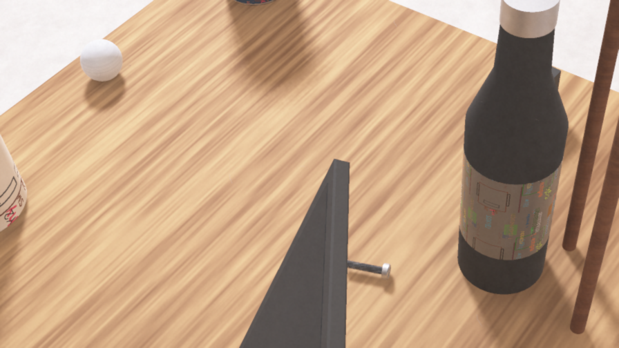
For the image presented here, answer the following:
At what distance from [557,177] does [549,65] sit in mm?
84

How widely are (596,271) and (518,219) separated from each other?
0.055 m

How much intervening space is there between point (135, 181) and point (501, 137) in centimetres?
32.3

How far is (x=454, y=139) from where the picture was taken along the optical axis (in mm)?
718

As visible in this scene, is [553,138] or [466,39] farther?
[466,39]

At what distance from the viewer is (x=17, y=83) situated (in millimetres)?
2207

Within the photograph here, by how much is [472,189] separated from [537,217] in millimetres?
44

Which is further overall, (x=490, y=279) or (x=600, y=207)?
(x=490, y=279)

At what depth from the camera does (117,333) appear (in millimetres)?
625

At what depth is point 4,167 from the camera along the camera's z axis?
0.670 m

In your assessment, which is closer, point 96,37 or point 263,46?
point 263,46

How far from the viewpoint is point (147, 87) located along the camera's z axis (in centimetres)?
79.2

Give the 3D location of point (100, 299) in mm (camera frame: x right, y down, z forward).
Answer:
(-149, 90, 646)

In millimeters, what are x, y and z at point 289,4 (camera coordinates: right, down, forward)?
(-19, -160, 852)

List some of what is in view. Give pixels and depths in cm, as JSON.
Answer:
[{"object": "ball", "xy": [101, 60], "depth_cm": 77.6}, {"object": "bottle", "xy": [512, 155], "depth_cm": 51.5}, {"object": "bolt", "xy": [371, 268], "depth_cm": 63.3}]

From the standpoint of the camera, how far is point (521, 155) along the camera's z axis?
51.5cm

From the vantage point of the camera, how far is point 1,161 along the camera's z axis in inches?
26.20

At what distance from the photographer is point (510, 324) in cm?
60.2
